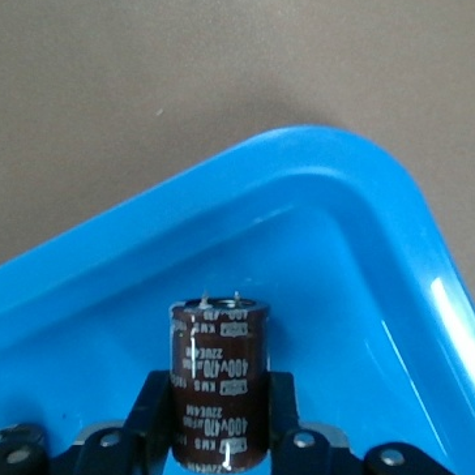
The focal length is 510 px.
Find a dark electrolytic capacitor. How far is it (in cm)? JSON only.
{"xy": [218, 343], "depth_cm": 14.3}
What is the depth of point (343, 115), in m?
0.169
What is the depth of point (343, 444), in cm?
13.7
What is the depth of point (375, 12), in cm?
16.5
